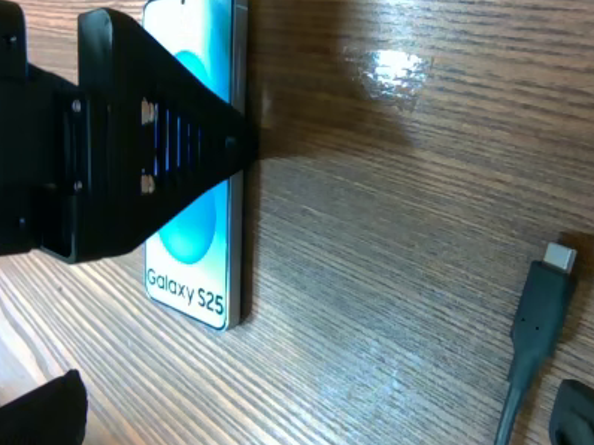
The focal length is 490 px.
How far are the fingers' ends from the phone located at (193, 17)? 16.7 cm.
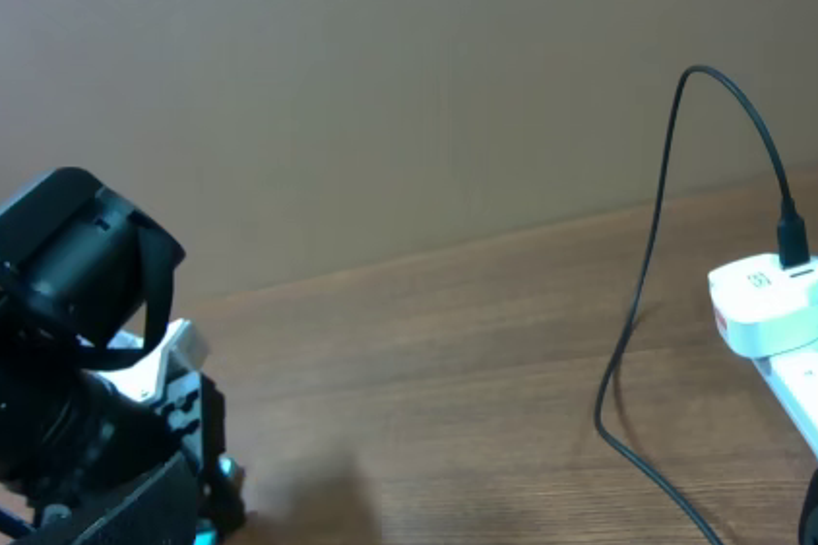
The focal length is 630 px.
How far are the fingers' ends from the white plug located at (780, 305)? 26.4 cm.
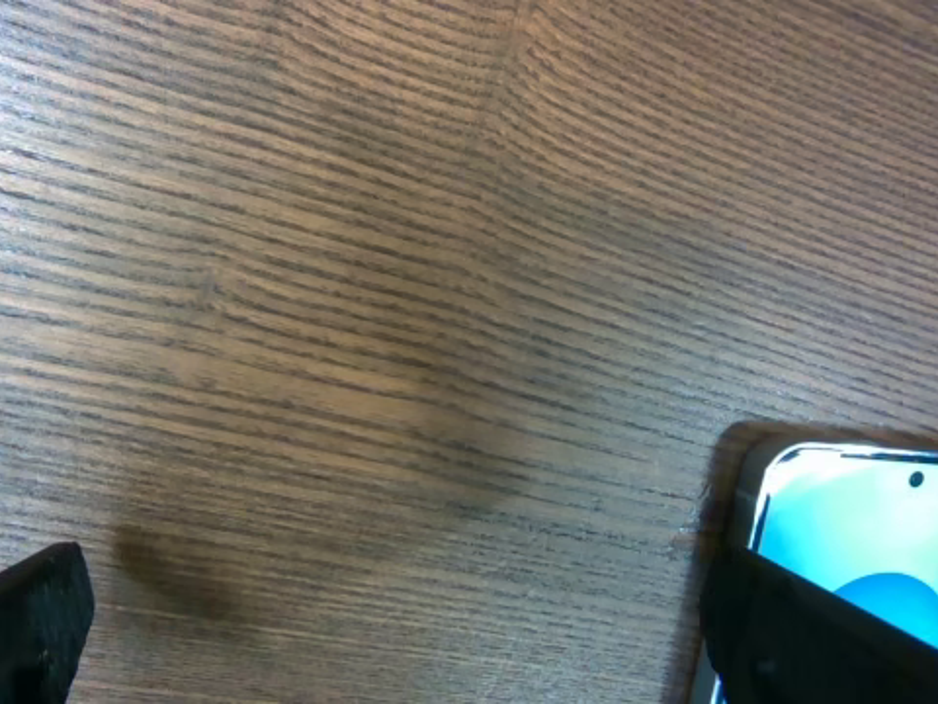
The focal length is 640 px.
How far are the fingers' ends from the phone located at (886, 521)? 10.5 cm.
